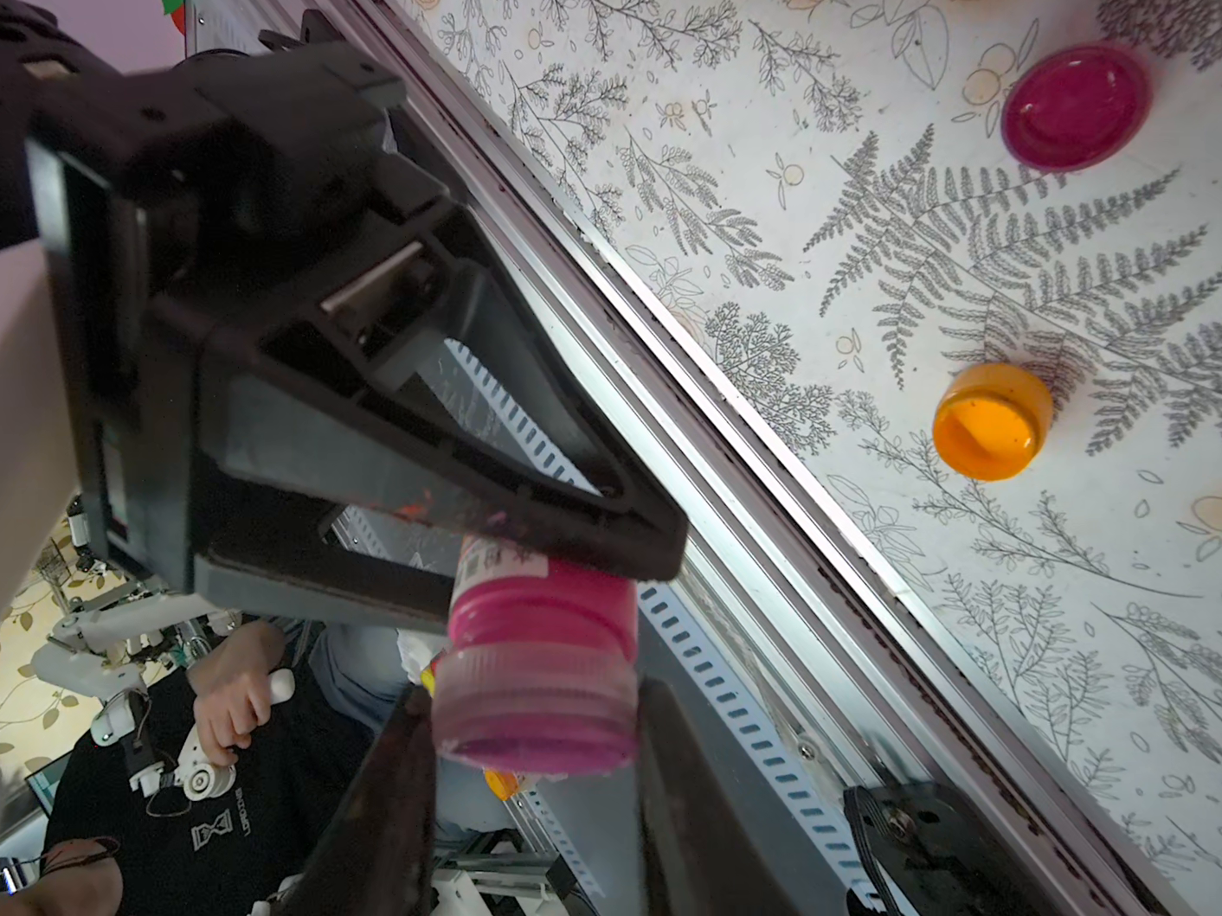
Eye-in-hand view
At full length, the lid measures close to 1.2 inches.
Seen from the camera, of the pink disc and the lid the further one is the pink disc.
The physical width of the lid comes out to 0.8 inches.
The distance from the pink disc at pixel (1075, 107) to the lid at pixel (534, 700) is 8.3 inches.
